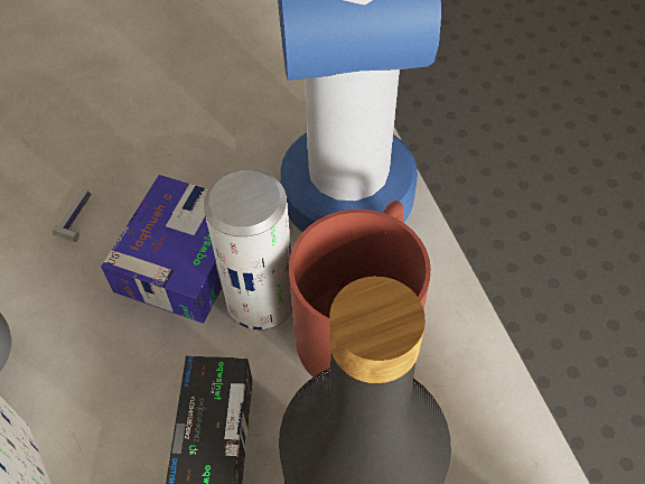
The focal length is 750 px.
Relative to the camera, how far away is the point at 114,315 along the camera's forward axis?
0.580 m

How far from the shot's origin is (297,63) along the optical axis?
0.458m

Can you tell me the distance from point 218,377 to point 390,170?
221mm

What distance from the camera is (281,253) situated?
1.638 feet

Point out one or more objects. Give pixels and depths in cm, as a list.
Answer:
- box (167, 252): 56.4 cm
- can (251, 247): 47.3 cm
- hex key (71, 219): 62.3 cm
- bottle (366, 415): 26.6 cm

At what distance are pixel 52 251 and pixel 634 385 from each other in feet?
3.239

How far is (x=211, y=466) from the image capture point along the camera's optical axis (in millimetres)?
473

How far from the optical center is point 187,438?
48.4 centimetres

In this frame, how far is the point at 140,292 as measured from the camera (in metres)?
0.571

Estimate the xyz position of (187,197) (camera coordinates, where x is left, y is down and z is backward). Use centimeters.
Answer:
(10.7, -3.5, -59.3)

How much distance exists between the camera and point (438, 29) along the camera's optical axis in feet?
1.478

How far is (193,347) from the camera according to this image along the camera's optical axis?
0.563 meters

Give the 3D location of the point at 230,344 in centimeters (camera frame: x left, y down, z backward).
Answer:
(7.0, 7.7, -56.5)
